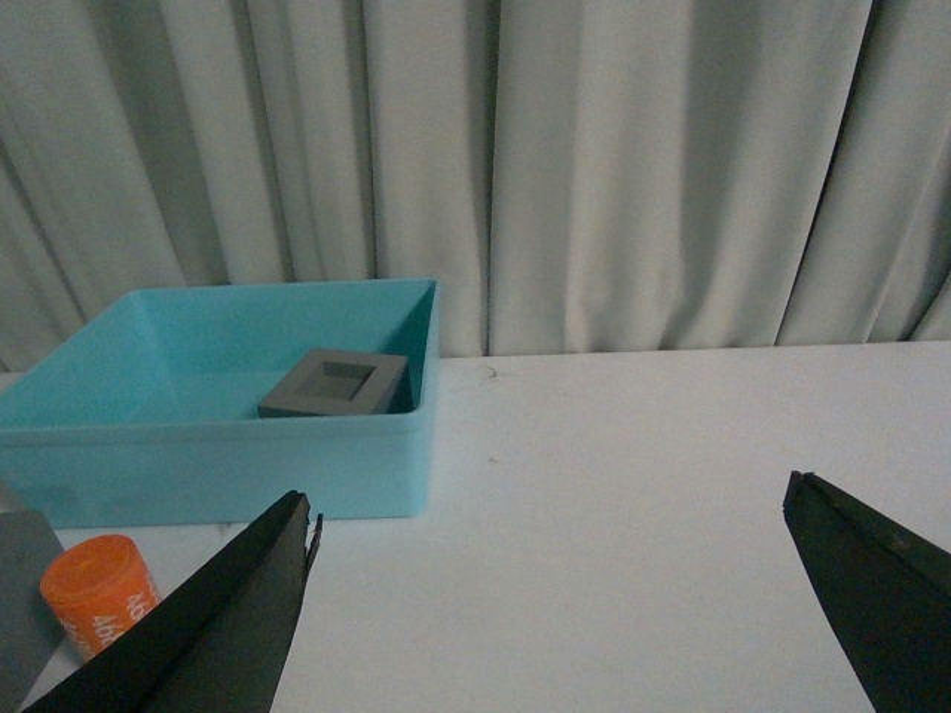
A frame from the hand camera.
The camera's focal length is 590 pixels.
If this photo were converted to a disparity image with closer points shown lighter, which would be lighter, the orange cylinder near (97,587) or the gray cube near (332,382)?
the orange cylinder
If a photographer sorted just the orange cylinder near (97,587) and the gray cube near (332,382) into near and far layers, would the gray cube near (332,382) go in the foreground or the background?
the background
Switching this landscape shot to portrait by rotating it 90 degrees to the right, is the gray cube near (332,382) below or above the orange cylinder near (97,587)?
below
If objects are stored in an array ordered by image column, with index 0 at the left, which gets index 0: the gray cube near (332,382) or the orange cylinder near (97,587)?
the orange cylinder
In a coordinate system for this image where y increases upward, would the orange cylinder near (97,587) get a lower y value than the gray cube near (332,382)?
yes
